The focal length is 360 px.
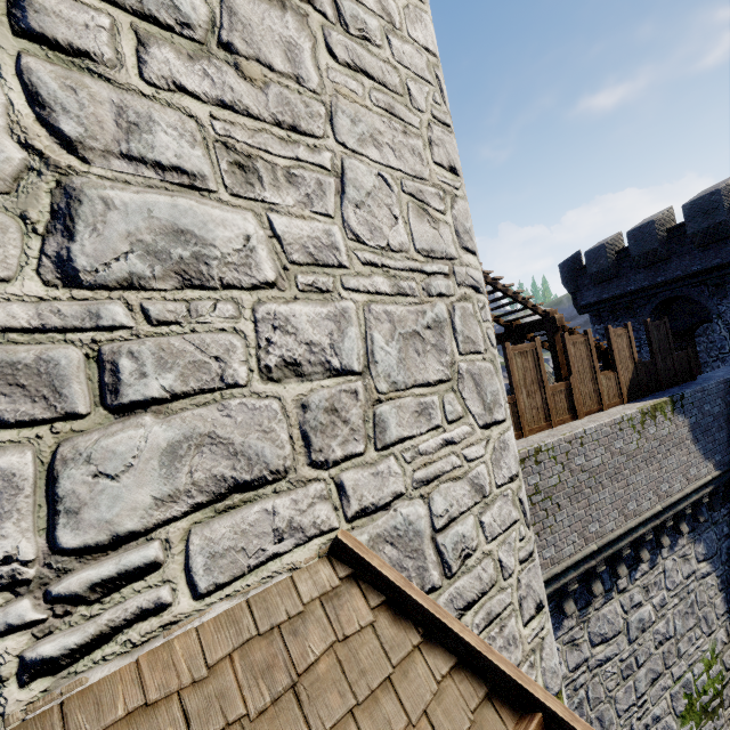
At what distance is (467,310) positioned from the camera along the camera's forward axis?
12.9 ft

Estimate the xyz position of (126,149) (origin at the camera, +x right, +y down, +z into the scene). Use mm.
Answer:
(-1301, -1171, 1987)

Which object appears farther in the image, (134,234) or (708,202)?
(708,202)

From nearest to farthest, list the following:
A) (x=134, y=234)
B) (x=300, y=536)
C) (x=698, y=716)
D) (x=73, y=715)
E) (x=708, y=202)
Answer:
1. (x=73, y=715)
2. (x=134, y=234)
3. (x=300, y=536)
4. (x=698, y=716)
5. (x=708, y=202)

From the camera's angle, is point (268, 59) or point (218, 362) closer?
point (218, 362)

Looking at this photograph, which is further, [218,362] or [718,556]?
[718,556]

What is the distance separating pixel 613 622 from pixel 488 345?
909 cm

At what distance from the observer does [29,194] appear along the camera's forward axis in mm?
1693

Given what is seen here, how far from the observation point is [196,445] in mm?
2000

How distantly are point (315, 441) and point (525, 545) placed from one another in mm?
2961

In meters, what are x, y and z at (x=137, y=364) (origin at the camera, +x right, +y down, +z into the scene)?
(-1.17, 0.00, 1.87)

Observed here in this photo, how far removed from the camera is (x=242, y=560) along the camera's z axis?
206 cm

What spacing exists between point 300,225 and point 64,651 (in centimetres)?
263

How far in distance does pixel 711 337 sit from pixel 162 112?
27680 millimetres

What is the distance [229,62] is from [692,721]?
16550 millimetres

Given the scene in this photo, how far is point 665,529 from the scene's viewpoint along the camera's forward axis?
1006 centimetres

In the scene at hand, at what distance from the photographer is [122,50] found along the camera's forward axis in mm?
2051

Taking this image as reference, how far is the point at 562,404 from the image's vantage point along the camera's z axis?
29.8ft

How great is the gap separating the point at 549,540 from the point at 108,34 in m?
9.25

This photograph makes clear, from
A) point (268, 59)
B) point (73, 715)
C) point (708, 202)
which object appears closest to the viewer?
point (73, 715)

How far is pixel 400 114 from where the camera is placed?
145 inches

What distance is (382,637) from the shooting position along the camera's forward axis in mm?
2232

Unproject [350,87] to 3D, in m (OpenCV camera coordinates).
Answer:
(-0.13, -2.47, 3.25)
